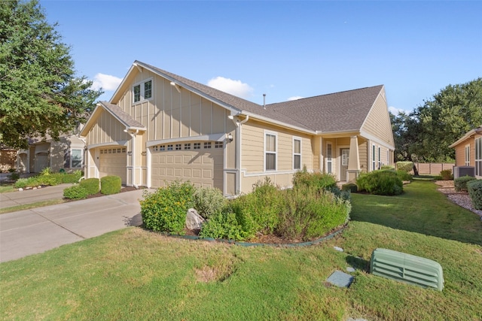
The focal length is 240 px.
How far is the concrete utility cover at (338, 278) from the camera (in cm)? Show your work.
Endpoints: (329, 275), (350, 284)
True span ≈ 31.3 cm
Span in pixels = √((350 - 329)² + (284 - 275)²) = 23 px
Depth = focal length · true span / span in pixels = 240 · 31.3 / 23 = 326.6 cm
